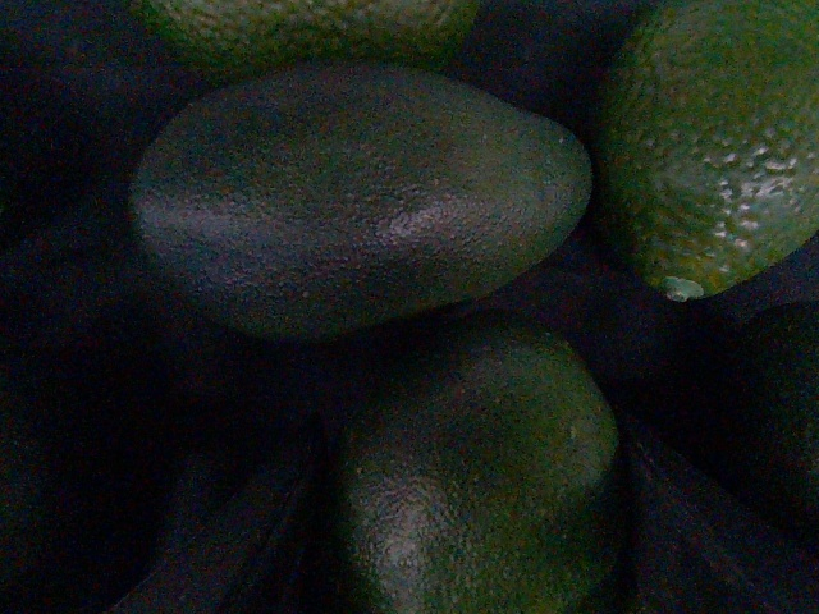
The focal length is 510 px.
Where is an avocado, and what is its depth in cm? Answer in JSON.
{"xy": [360, 197], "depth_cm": 8.1}
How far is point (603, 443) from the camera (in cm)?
8.5
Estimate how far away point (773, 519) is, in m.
0.09
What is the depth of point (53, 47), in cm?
13.4
